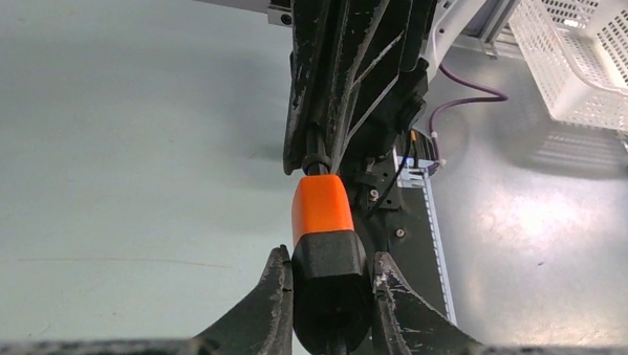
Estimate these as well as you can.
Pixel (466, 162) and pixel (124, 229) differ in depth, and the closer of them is pixel (124, 229).
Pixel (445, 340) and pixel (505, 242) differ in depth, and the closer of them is pixel (445, 340).
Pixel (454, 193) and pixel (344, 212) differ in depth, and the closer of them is pixel (344, 212).
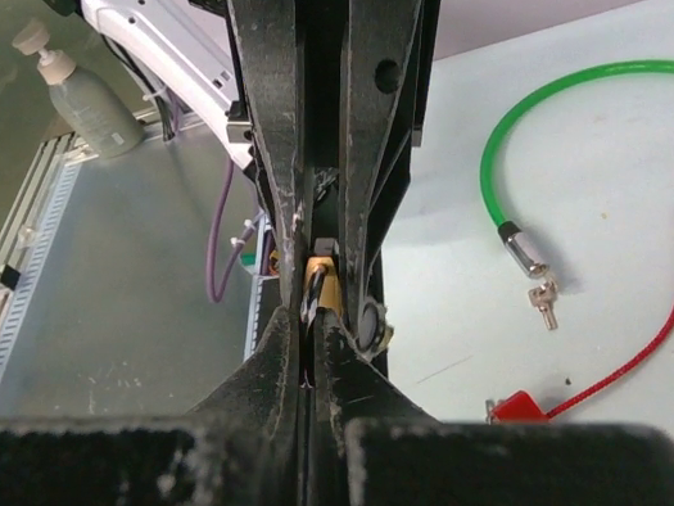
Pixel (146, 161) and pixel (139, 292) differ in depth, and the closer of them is pixel (139, 292).
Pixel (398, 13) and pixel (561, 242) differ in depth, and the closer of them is pixel (398, 13).
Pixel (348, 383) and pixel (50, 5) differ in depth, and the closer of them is pixel (348, 383).
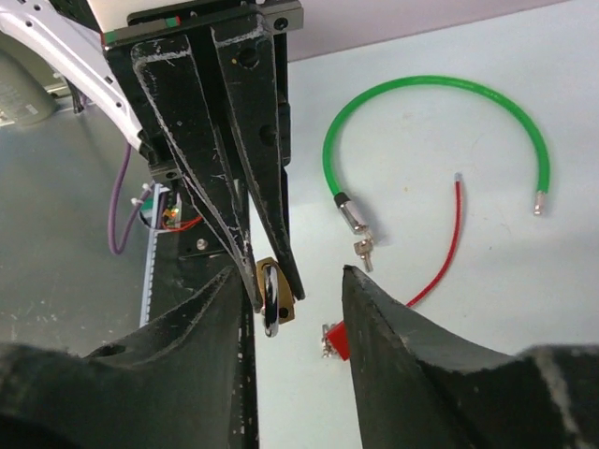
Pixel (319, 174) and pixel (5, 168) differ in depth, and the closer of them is pixel (319, 174).
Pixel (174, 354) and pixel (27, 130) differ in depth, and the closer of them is pixel (174, 354).
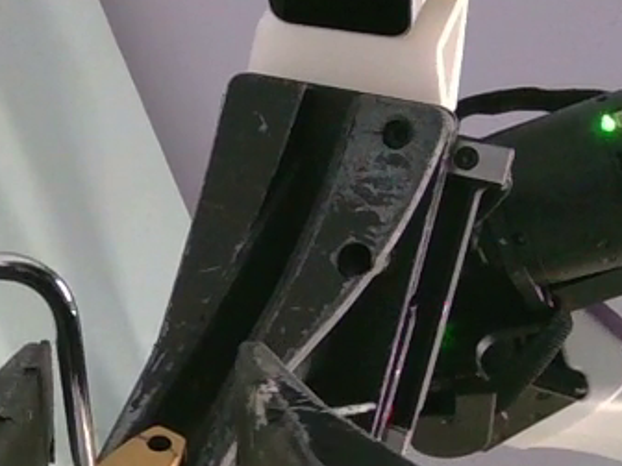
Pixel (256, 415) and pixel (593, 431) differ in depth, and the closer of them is pixel (256, 415).
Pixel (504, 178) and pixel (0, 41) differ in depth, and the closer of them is pixel (504, 178).
